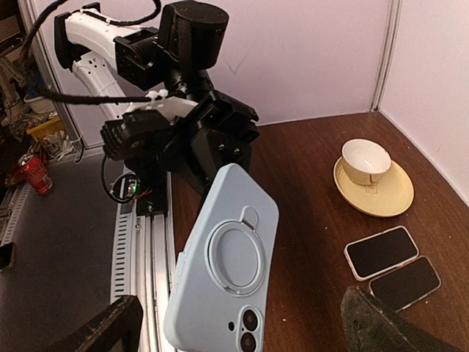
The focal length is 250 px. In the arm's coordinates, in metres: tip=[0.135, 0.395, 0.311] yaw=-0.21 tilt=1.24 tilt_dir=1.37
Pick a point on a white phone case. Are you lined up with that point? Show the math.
White phone case: at (223, 263)
Going straight down, the gripper lands at: (248, 337)
Error right in the picture ≈ -0.015 m
Error up in the picture ≈ 0.050 m
Picture right, in the arm's axes = (cos(yaw), sin(yaw)) = (cos(-0.21), sin(-0.21)) = (0.978, -0.208)
Picture up, in the arm's axes = (-sin(yaw), cos(yaw)) = (0.208, 0.978)
Move = error right × picture right + error up × picture up = -0.015 × (0.978, -0.208) + 0.050 × (0.208, 0.978) = (-0.004, 0.052) m
New position = tip + move = (0.135, 0.395) + (-0.004, 0.052) = (0.131, 0.447) m
Distance to move = √((-0.004)² + 0.052²) = 0.052 m
Lined up (within 0.02 m)? 0.052 ≥ 0.02, so no
